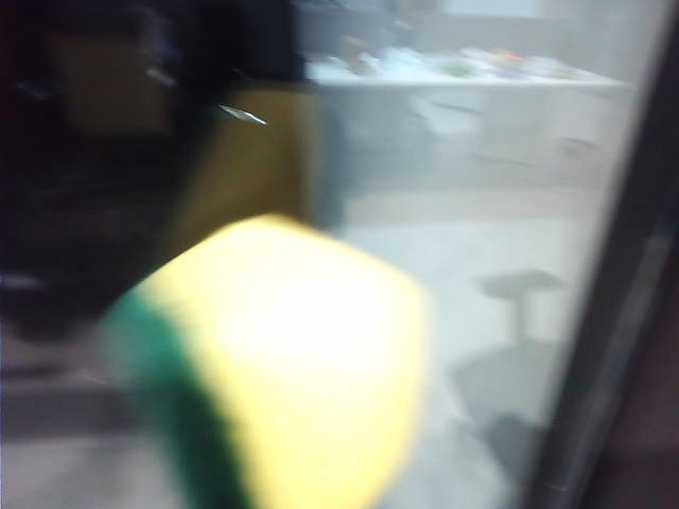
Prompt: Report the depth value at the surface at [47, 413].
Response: 760mm

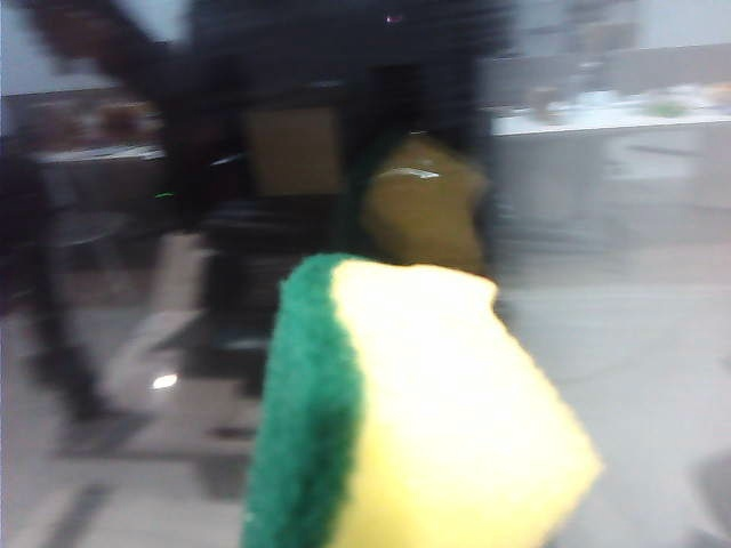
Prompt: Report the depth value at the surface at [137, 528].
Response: 764mm

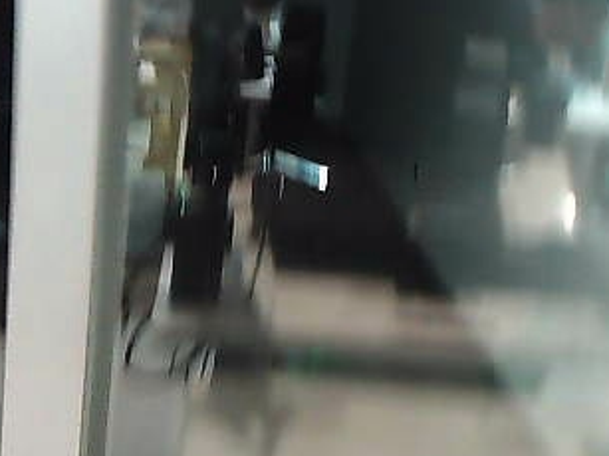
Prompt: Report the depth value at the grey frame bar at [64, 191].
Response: 406mm

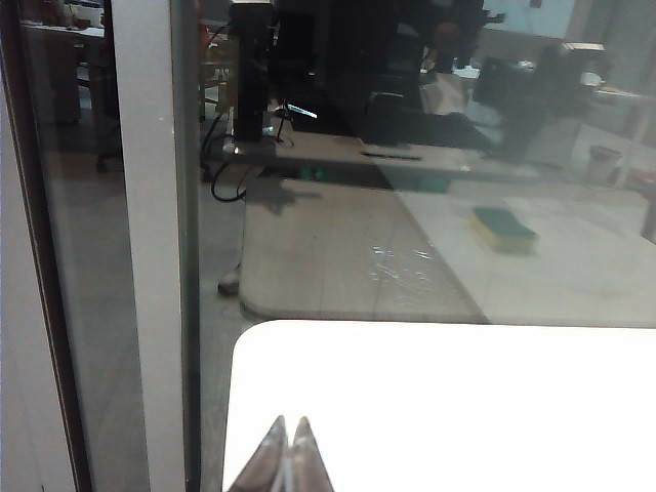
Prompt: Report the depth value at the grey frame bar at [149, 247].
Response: 360mm

